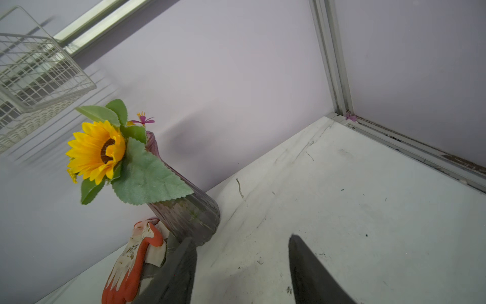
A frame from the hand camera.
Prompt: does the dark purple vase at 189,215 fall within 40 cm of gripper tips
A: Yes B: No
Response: A

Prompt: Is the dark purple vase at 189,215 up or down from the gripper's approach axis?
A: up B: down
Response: B

